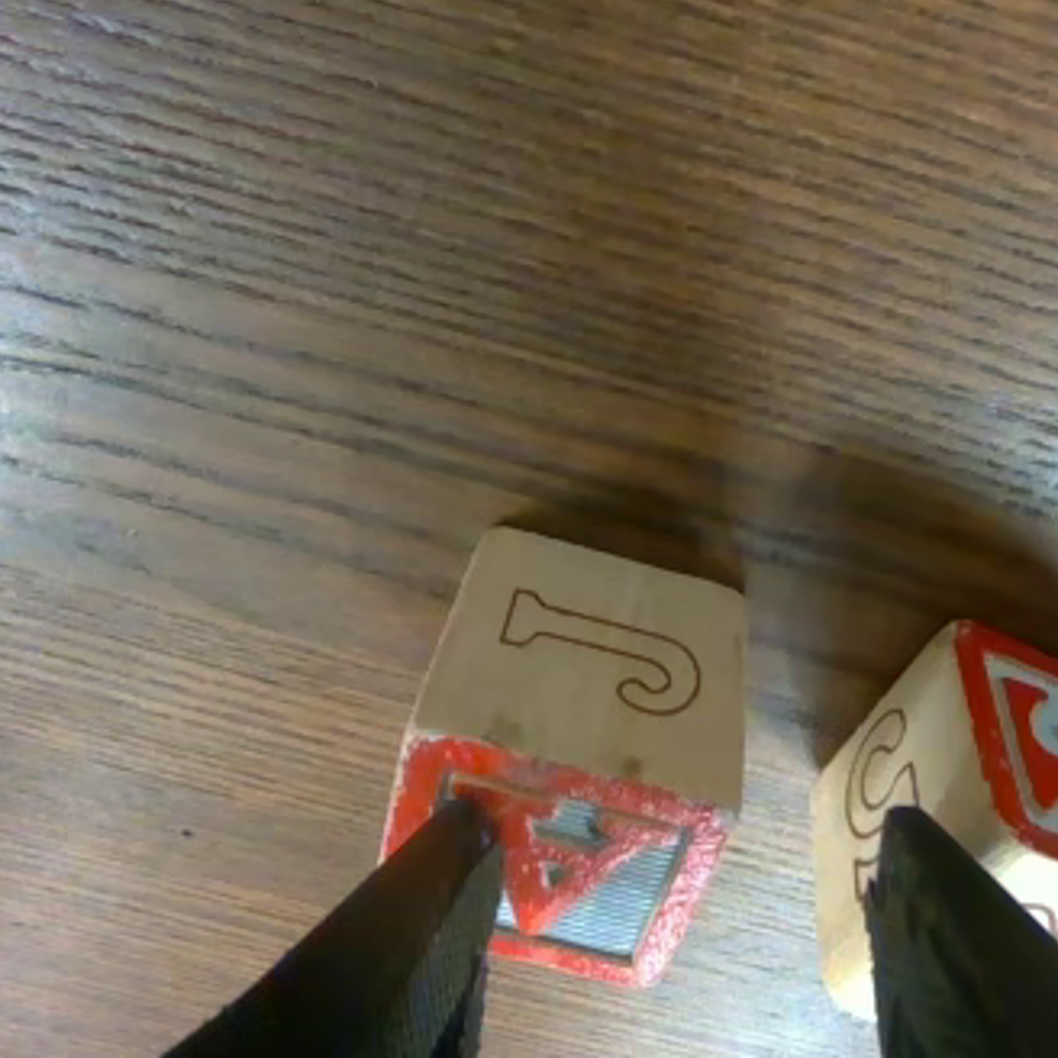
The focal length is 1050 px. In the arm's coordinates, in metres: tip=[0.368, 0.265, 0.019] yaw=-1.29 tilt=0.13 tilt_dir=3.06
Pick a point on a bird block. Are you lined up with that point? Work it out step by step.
Bird block: pixel (575, 724)
Spot straight below the gripper: (675, 858)
Error right in the picture: about -0.009 m
Error up in the picture: about 0.011 m
Picture right, in the arm's axes = (cos(yaw), sin(yaw)) = (cos(-1.29), sin(-1.29)) = (0.277, -0.961)
Picture up, in the arm's axes = (-sin(yaw), cos(yaw)) = (0.961, 0.277)
Move = error right * picture right + error up * picture up = -0.009 * (0.277, -0.961) + 0.011 * (0.961, 0.277) = (0.008, 0.012) m
Goal = tip + move = (0.368, 0.265) + (0.008, 0.012) = (0.376, 0.277) m
Length of the move = sqrt(0.008^2 + 0.012^2) = 0.014 m
Lined up (within 0.02 m)? 0.014 < 0.02, so yes
